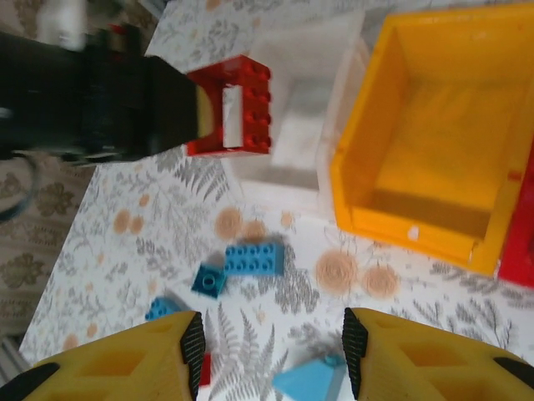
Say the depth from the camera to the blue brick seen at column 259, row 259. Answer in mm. Maybe 334 millimeters.
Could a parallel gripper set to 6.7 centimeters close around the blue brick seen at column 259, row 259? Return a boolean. true
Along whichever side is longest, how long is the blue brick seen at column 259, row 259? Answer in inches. Around 2.6 inches, longest side.
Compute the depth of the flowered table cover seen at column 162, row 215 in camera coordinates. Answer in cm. About 46.4 centimeters from the camera.
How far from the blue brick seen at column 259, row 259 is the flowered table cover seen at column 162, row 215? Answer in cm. Just about 19.6 centimeters.
